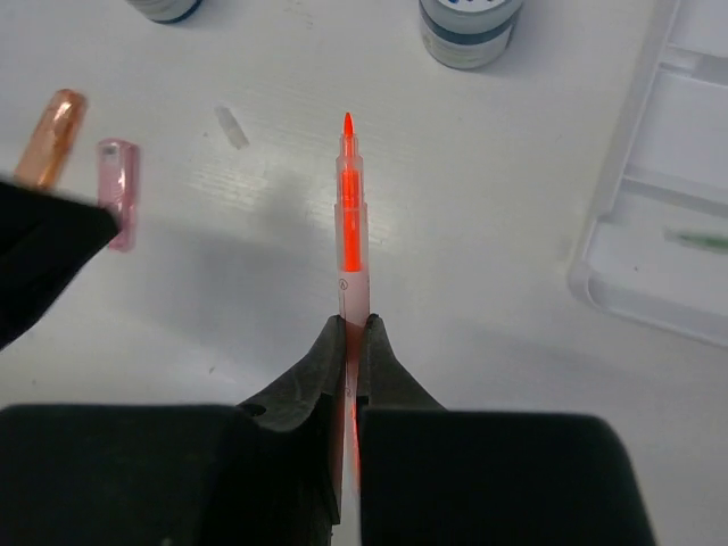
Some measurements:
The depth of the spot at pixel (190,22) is 33.8 cm.
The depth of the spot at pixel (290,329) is 33.1 cm.
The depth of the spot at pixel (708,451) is 28.9 cm.
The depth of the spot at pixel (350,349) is 11.1 cm.
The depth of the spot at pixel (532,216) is 30.3 cm.
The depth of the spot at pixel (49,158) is 34.8 cm.
